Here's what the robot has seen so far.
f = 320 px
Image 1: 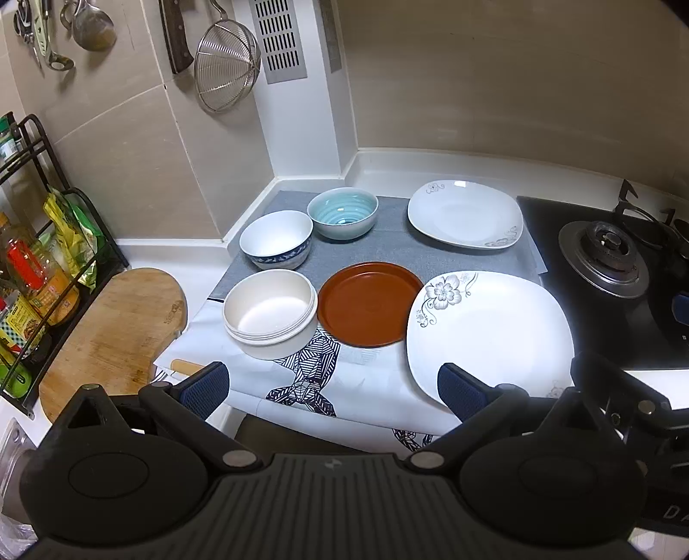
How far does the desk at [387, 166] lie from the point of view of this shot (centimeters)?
67.1
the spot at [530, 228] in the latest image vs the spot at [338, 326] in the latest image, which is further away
spot at [530, 228] in the latest image
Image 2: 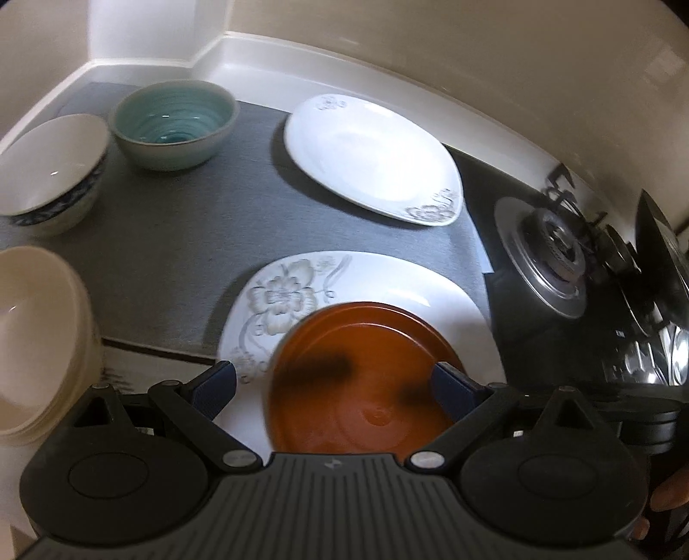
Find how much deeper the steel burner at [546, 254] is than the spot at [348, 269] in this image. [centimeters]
10.7
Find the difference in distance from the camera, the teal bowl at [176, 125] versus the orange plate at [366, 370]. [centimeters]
7.5
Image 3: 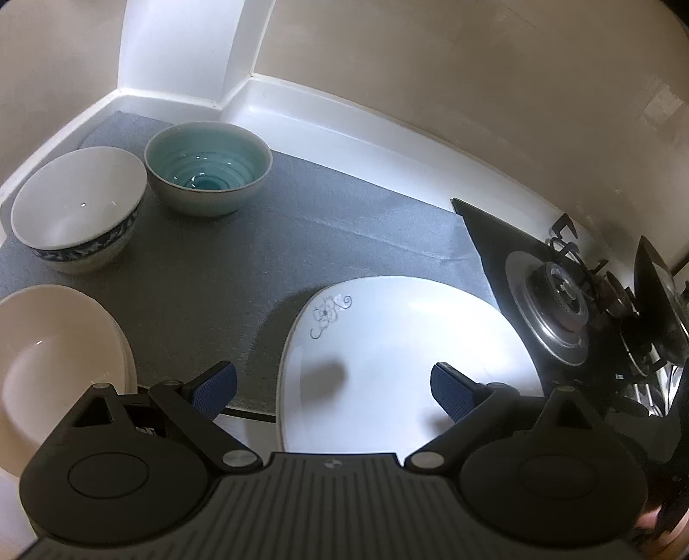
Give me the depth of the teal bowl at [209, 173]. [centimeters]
29.8
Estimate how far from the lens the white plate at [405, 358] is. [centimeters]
24.5
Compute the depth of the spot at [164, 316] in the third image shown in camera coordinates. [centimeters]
20.5
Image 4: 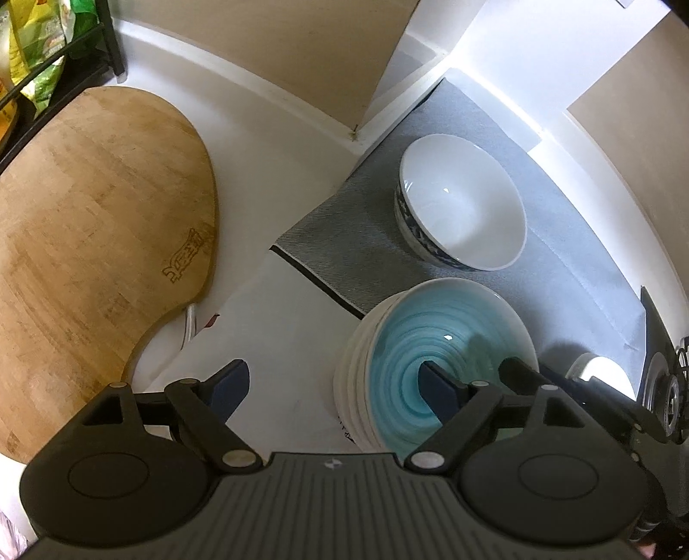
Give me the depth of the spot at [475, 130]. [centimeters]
31.3
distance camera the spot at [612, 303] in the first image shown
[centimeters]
34.3
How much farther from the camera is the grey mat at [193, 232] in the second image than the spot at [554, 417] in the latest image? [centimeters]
14.7
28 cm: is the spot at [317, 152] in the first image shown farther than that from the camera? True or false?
true
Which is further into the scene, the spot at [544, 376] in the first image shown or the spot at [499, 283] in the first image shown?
spot at [499, 283] in the first image shown
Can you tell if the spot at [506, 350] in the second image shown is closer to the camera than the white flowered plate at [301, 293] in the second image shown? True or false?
false
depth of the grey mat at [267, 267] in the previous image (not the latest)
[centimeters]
26.2
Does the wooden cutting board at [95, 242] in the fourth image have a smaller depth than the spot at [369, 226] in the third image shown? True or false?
true
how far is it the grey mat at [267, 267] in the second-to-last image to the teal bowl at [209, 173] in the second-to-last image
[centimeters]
13.1
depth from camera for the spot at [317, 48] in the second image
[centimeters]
38.0
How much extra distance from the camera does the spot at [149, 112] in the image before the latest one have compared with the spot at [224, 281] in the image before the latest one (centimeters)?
6.1
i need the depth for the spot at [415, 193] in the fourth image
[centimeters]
26.7
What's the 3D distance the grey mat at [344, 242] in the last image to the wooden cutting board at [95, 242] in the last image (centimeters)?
19.2
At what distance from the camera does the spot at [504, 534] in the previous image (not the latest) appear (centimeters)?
3.6
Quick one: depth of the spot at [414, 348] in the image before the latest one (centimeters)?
25.0
